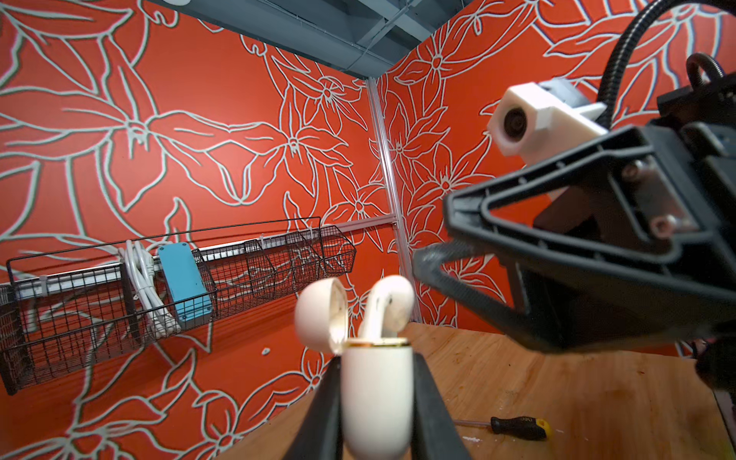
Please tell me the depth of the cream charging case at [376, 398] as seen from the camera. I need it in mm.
67 mm
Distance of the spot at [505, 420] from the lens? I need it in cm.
44.0 cm
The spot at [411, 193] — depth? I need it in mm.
1021 mm
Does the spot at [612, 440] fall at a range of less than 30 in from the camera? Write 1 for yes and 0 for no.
1
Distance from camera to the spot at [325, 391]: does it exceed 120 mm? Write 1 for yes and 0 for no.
0
